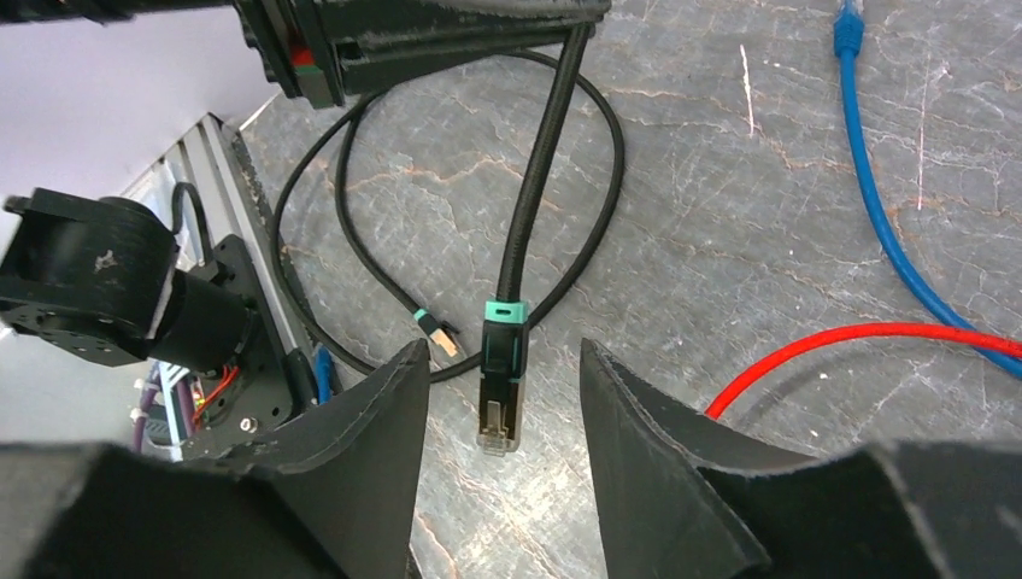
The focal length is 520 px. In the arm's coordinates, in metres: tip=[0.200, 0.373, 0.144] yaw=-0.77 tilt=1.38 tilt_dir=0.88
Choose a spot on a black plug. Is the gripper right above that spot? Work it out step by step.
Black plug: at (500, 386)
Where the gripper would land: (504, 351)
Gap right in the picture: about 0.002 m
Gap up in the picture: about -0.013 m
Picture right, in the arm's axes = (cos(yaw), sin(yaw)) = (cos(-0.77), sin(-0.77)) = (0.718, -0.696)
Picture up, in the arm's axes = (-sin(yaw), cos(yaw)) = (0.696, 0.718)
Move = gap right * picture right + gap up * picture up = 0.002 * (0.718, -0.696) + (-0.013) * (0.696, 0.718) = (-0.008, -0.011) m
Target = tip + move = (0.200, 0.373) + (-0.008, -0.011) = (0.192, 0.362) m
Length of the move = sqrt((-0.008)^2 + (-0.011)^2) = 0.014 m
Lined up (within 0.02 m)? 0.014 < 0.02, so yes
